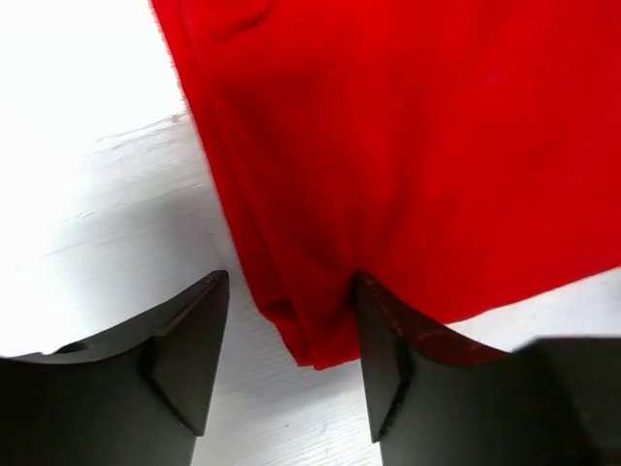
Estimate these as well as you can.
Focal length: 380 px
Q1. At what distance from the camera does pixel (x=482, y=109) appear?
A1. 0.14 m

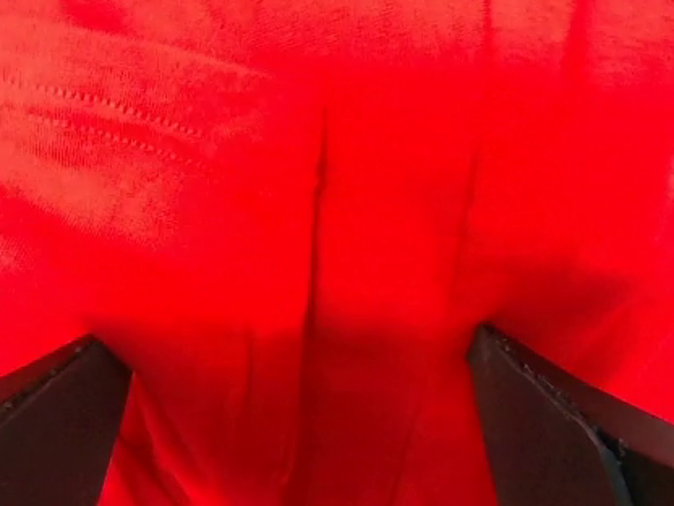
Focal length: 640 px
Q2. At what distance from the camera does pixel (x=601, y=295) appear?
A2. 0.13 m

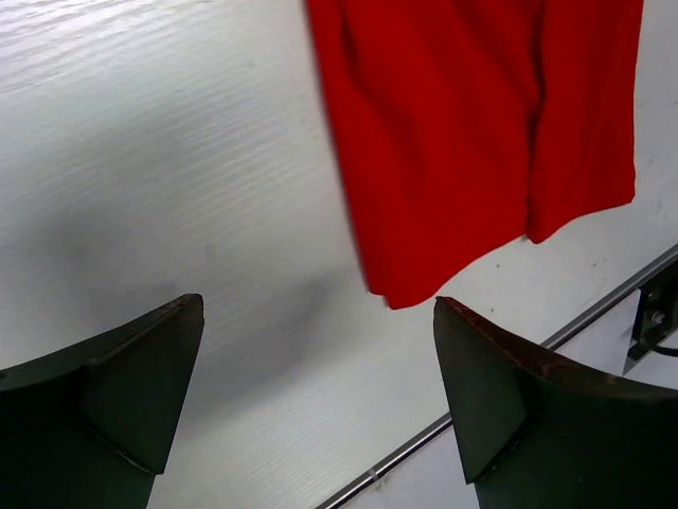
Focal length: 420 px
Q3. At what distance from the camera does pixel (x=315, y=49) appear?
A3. 0.17 m

